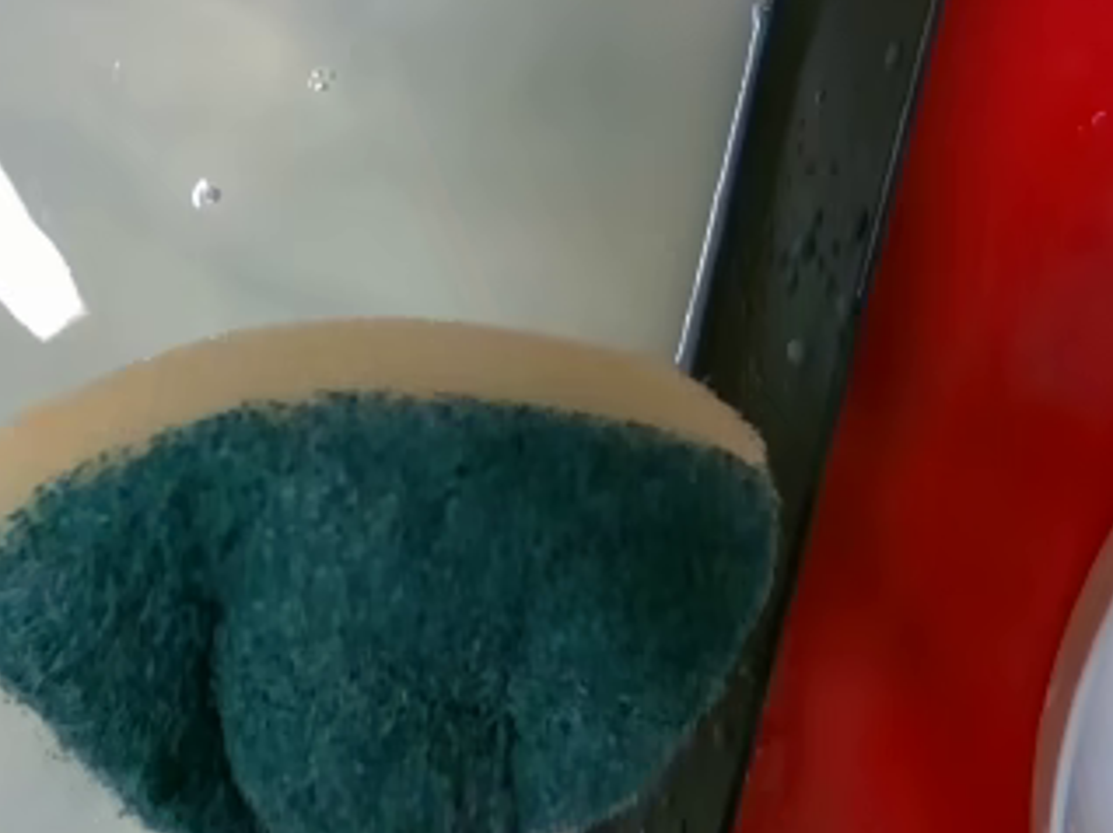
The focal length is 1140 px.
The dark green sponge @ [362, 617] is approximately 4.0 centimetres in width.
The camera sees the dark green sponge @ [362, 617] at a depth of 7.3 centimetres.
